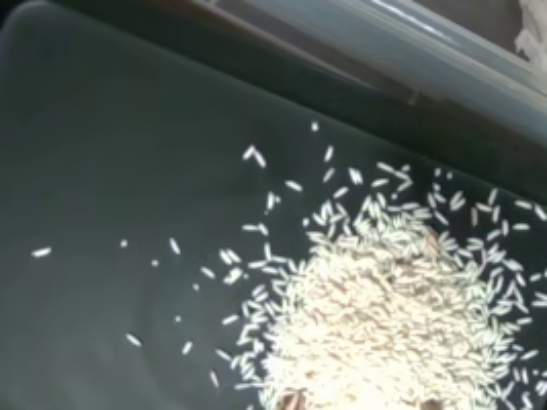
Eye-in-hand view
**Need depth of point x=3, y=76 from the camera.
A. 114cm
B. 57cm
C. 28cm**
C. 28cm

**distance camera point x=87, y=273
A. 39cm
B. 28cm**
B. 28cm

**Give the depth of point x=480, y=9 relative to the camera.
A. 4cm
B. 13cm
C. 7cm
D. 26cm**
D. 26cm

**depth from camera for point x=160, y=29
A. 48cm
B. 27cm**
B. 27cm

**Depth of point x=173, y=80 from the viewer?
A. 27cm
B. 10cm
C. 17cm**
A. 27cm

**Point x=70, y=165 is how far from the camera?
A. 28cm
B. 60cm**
A. 28cm

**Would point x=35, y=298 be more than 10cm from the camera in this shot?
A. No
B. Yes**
B. Yes

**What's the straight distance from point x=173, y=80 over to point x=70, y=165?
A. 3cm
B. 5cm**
B. 5cm

